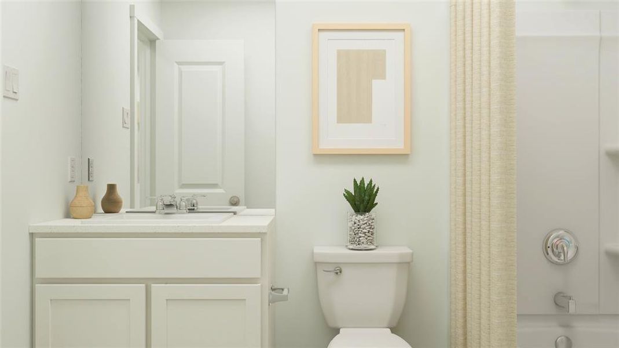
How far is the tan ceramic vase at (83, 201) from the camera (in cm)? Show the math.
Opposite edges: (81, 184), (81, 219)
True size ≈ 13.9 cm
Apparent size = 219 − 184 = 35 px
Focal length ≈ 470 px
Distance = focal length × true size / apparent size = 470 × 13.9 / 35 = 186.7 cm
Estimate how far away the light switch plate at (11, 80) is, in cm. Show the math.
Opposite edges: (10, 66), (10, 99)
True size ≈ 10.7 cm
Apparent size = 99 − 66 = 33 px
Distance = focal length × true size / apparent size = 470 × 10.7 / 33 = 152.4 cm
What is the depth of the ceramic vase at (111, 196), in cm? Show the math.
Opposite edges: (111, 183), (111, 213)
True size ≈ 13.1 cm
Apparent size = 213 − 183 = 30 px
Distance = focal length × true size / apparent size = 470 × 13.1 / 30 = 205.2 cm
